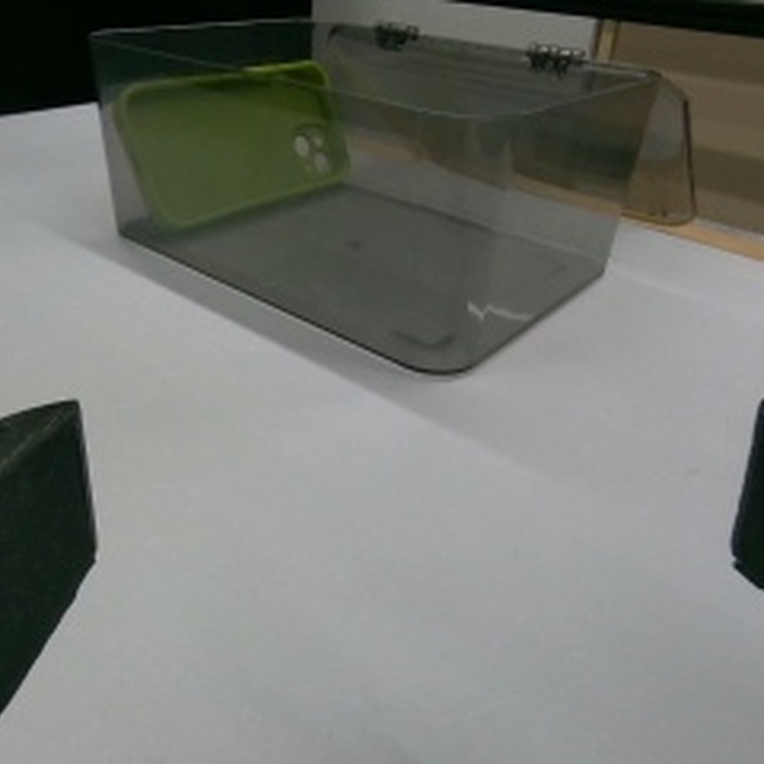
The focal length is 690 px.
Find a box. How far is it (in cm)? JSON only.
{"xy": [380, 170], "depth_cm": 24.1}
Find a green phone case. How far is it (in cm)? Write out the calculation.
Pixel: (233, 141)
Endpoints: (214, 75), (251, 207)
Span in pixels = √((251 - 214)² + (207 - 75)²) = 137 px
Physical span ≈ 5.3 cm
Depth = focal length · physical span / span in pixels = 690 · 5.3 / 137 = 26.7 cm
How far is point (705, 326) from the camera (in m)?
0.320
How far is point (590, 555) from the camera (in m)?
0.197
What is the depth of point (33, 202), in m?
0.414
